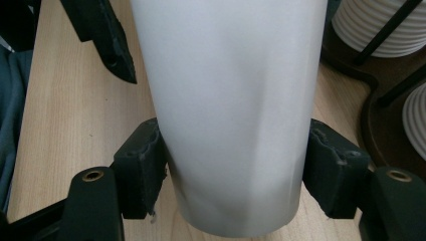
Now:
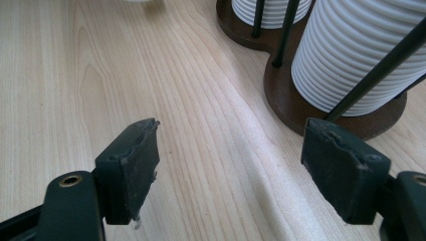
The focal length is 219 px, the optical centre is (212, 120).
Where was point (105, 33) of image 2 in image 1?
hidden
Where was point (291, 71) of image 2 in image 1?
[402, 115]
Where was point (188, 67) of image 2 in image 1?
hidden
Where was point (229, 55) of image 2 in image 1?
[320, 79]
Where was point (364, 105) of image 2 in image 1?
out of view
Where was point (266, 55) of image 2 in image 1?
[364, 86]
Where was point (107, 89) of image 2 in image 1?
hidden
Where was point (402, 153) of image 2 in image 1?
out of view
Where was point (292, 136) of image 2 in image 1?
hidden
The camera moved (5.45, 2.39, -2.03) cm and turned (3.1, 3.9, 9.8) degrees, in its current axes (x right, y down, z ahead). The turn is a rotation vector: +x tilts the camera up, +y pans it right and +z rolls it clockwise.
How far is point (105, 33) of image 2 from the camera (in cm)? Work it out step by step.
Match in image 1: hidden, so can't triangulate
Depth ≈ 23.7 cm
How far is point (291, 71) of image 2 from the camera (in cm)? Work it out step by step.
Match in image 1: (402, 115)
Lens distortion: small
Without the rotation = (402, 115) rotated by (-3.1, -3.9, -9.8) degrees = (374, 98)
Parallax in x = 374 - 291 = 83 px
Pixels from centre = 374 - 212 = 162 px
Depth = (focal length · move right - pixels from centre · move ahead) / parallax = (219 · 5.45 - 162 · (-2.03)) / 83 = (1193.55 - (-328.86)) / 83 = 1522.41 / 83 = 18.3 cm
